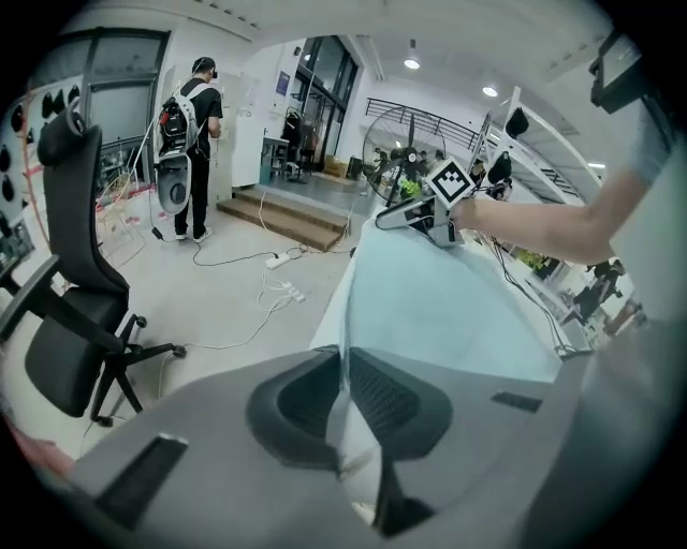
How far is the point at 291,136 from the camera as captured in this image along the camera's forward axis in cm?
275.0

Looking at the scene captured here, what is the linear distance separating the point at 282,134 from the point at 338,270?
3.339 m

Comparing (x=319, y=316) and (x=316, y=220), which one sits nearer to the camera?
(x=319, y=316)

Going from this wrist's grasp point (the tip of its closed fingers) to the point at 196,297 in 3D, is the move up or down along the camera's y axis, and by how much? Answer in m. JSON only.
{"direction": "down", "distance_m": 0.126}

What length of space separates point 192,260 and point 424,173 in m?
2.093

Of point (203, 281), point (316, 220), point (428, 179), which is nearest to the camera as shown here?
point (428, 179)

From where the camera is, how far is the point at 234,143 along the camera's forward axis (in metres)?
1.590

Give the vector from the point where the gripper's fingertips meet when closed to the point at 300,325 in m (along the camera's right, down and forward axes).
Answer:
(-0.274, 0.284, 0.847)

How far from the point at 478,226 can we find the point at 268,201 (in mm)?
2278

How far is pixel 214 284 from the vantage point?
0.986 meters

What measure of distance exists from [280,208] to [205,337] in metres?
1.694

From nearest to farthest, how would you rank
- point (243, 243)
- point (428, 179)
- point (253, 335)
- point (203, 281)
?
point (428, 179)
point (253, 335)
point (203, 281)
point (243, 243)

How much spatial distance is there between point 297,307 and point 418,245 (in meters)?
0.939

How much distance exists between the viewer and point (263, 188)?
2248 millimetres

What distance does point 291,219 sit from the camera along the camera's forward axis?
6.102ft

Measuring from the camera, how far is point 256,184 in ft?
7.495

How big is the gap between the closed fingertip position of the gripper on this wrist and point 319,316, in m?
0.977

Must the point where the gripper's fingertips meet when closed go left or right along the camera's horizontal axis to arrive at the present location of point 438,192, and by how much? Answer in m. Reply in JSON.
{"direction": "right", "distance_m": 0.153}

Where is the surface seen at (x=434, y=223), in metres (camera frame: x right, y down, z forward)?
(0.166, -0.087, 0.266)

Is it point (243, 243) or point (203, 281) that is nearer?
point (203, 281)

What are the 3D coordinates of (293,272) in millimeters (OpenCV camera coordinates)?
(-405, 15, 1295)

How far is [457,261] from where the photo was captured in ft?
0.886

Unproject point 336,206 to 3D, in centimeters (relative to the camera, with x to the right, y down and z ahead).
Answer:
(-9.2, -92.7, 221.7)

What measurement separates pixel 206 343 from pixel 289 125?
154.02 inches

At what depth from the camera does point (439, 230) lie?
11.19 inches

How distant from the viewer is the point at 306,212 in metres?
1.872
